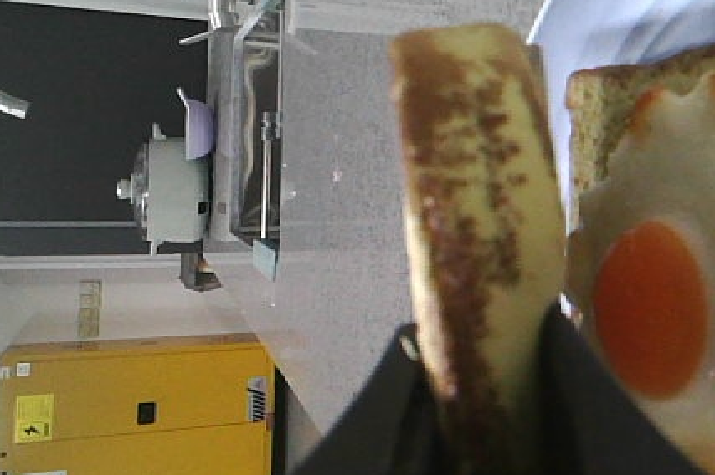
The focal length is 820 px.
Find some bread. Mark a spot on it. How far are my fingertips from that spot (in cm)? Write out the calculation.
Where the fingertips would meet: pixel (491, 382), depth ~ 11.7 cm
Bread: pixel (484, 218), depth ~ 9.5 cm
Forward = object depth - fingertip depth = 9.5 - 11.7 = -2.2 cm
Right of the fingertips ~ -0.1 cm
Down from the fingertips ~ -2.5 cm
Distance = sqrt(forward**2 + right**2 + down**2) = sqrt((-2.2)**2 + (-0.1)**2 + (-2.5)**2) = 3.3 cm
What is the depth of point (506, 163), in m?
0.10
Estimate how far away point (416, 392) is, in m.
0.09
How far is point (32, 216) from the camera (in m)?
1.86
